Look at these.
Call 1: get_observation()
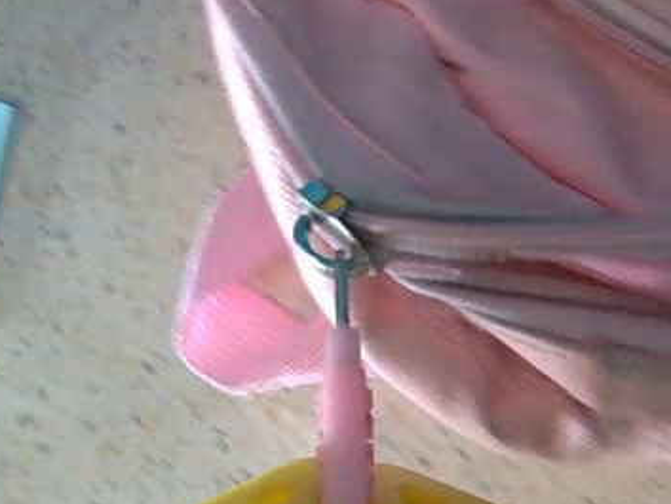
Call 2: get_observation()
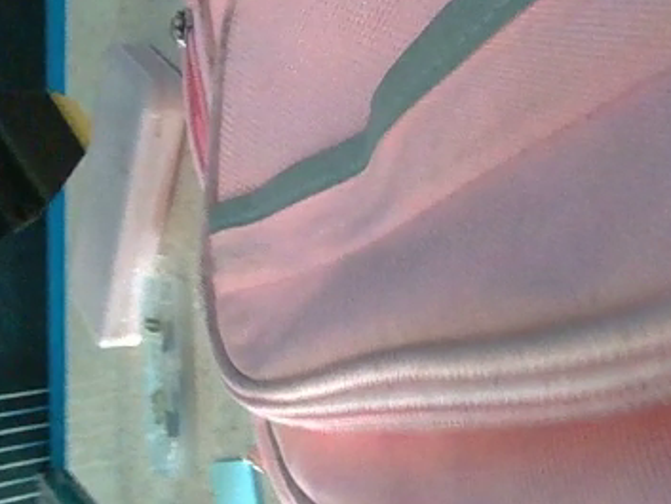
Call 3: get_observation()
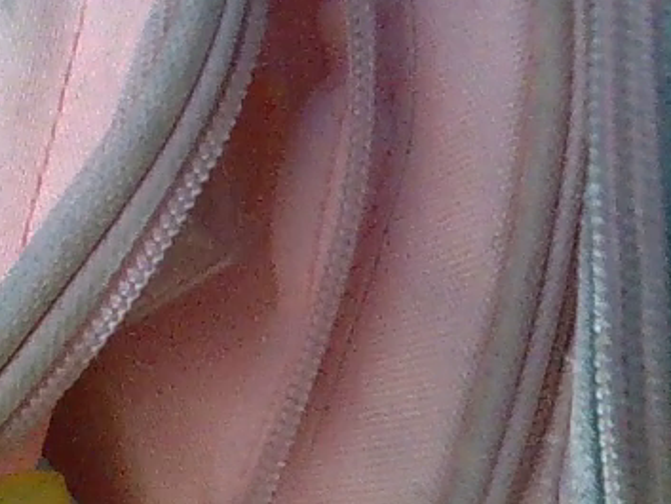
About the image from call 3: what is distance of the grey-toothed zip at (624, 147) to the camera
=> That's 7.6 centimeters.
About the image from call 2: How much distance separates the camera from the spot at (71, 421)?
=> 68.0 centimeters or so.
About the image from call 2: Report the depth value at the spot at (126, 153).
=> About 46.4 centimeters from the camera.
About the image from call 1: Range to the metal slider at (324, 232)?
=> The camera is 10.2 centimeters from the metal slider at (324, 232).
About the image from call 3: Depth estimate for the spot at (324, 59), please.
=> 10.2 centimeters, roughly.
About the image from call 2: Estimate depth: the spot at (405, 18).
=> I'd say 17.8 centimeters.
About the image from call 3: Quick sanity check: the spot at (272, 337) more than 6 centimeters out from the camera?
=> Yep
